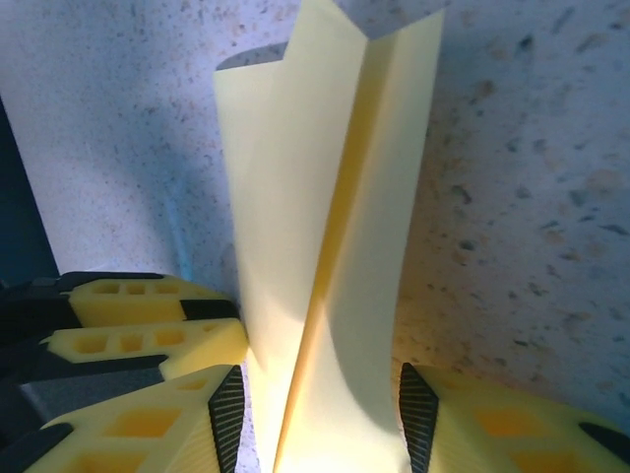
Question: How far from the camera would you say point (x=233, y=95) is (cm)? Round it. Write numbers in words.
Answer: twelve centimetres

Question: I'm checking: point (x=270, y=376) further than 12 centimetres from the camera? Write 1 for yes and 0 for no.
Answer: 1

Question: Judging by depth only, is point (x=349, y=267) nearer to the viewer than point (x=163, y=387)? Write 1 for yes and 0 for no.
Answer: 0

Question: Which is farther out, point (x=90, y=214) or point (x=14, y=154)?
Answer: point (x=14, y=154)

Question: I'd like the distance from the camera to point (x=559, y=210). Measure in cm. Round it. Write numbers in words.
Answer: six centimetres

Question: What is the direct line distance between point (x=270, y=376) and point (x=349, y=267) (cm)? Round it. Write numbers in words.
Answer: eight centimetres

